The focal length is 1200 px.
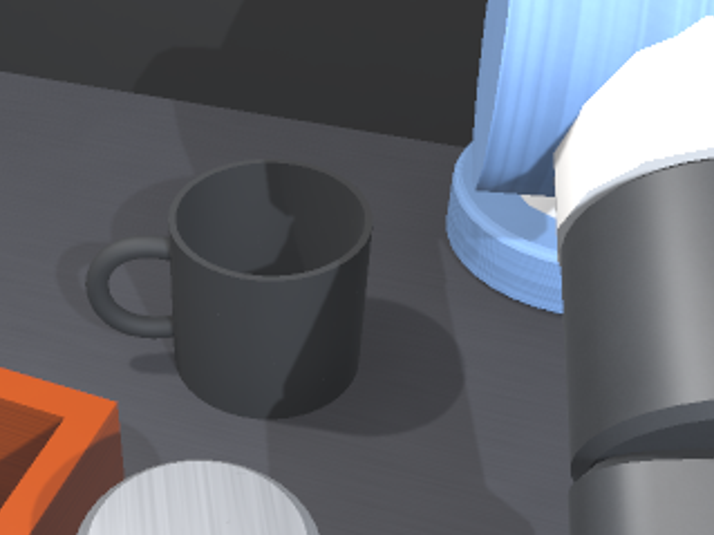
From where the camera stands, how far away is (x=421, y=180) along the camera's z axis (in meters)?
0.657

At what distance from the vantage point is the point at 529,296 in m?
0.574

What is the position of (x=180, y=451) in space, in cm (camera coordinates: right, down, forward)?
(-7.3, 7.6, 49.4)

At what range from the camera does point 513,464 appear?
0.502 m

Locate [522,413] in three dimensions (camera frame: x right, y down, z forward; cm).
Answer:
(6.9, 6.3, 52.6)

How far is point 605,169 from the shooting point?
0.311 meters

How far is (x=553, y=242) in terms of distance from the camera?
56.3 cm

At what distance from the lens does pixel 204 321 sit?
487 mm

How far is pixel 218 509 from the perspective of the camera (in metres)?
0.316

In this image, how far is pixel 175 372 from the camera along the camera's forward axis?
0.530 m

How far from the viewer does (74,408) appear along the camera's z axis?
405mm
